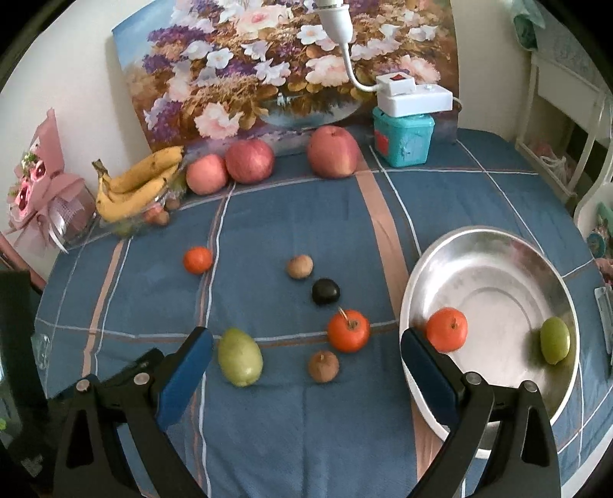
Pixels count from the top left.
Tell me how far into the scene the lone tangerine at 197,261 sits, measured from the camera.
approximately 0.246 m
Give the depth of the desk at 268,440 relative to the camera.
approximately 0.155 m
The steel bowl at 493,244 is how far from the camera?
approximately 0.200 m
